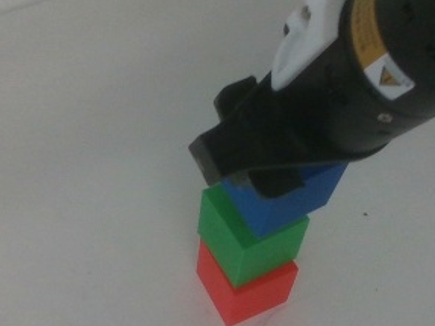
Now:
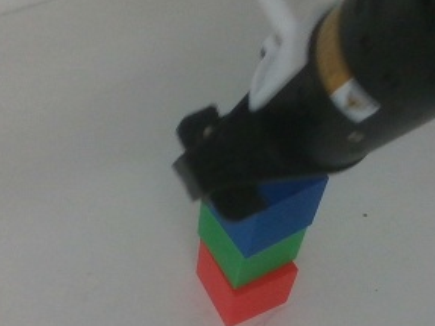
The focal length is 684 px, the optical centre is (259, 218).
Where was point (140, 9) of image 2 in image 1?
[139, 7]
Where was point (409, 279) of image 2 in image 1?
[410, 279]
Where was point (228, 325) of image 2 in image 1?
[227, 324]
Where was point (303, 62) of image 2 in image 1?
moved
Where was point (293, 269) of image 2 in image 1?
[293, 268]
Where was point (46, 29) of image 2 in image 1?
[45, 27]
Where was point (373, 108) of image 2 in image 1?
moved
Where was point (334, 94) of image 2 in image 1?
moved
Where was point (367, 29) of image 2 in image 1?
moved
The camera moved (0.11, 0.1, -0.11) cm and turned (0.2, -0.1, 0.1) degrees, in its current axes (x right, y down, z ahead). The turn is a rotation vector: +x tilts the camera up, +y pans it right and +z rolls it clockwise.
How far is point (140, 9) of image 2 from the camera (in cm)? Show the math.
In image 1: (139, 7)
Lens distortion: small
Corrected for the turn = (139, 7) rotated by (-0.2, 0.1, -0.1) degrees = (140, 10)
Shift in y = 10 - 9 = 1 px, too small to triangulate
Depth ≈ 68.4 cm
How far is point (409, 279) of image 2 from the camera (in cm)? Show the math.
In image 1: (410, 279)
Lens distortion: small
Corrected for the turn = (410, 279) rotated by (-0.2, 0.1, -0.1) degrees = (411, 281)
Shift in x = 411 - 409 = 2 px, too small to triangulate
Depth ≈ 54.0 cm
